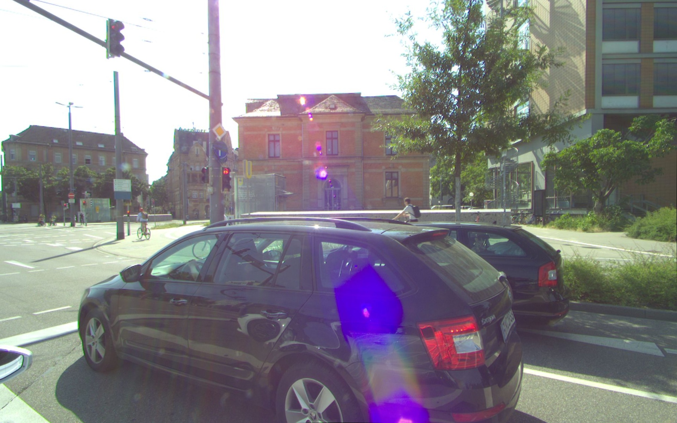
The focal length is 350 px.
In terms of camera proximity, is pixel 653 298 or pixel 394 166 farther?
pixel 394 166

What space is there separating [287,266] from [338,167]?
31504 millimetres

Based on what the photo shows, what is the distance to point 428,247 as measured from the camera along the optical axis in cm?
221

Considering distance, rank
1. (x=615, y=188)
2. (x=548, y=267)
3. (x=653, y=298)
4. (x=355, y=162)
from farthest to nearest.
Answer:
(x=355, y=162)
(x=615, y=188)
(x=653, y=298)
(x=548, y=267)

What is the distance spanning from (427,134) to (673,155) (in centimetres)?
2399

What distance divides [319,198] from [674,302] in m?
31.1

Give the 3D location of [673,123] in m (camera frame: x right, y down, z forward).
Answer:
(19.04, -5.20, 19.72)

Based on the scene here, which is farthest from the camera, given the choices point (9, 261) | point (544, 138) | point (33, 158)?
point (33, 158)

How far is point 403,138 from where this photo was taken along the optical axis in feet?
28.0

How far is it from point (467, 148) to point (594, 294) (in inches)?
134

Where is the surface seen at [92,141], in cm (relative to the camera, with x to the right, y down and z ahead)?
(-5618, -1673, 7887)

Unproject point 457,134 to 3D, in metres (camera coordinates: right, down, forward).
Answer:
(2.52, -1.71, 7.37)

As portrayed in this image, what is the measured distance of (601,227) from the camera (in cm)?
2000

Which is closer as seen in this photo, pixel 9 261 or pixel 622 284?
pixel 622 284

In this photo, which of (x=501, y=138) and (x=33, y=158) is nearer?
(x=501, y=138)

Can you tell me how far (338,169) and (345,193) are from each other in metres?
2.46

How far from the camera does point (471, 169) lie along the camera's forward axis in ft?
27.0

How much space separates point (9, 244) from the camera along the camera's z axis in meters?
18.2

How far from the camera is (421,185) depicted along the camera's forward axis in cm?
3583

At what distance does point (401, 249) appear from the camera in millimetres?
2024

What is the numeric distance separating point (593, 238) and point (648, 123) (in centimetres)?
923

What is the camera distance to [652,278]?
5542 millimetres

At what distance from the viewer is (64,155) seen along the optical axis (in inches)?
2932
